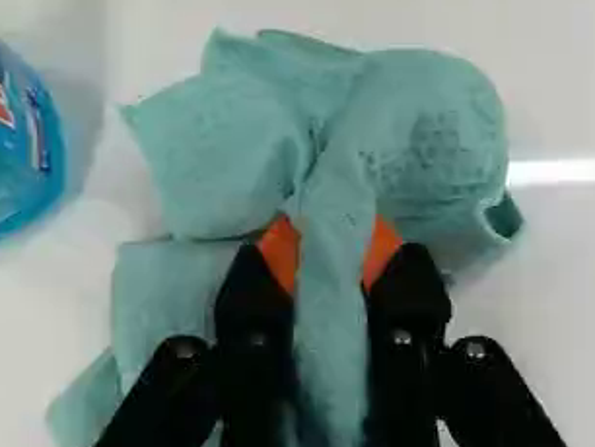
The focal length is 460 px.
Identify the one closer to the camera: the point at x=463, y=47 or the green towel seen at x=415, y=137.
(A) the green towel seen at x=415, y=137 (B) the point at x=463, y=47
(A) the green towel seen at x=415, y=137
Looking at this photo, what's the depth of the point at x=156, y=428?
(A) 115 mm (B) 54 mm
(A) 115 mm
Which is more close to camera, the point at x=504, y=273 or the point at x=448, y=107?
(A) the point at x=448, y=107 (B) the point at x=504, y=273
(A) the point at x=448, y=107
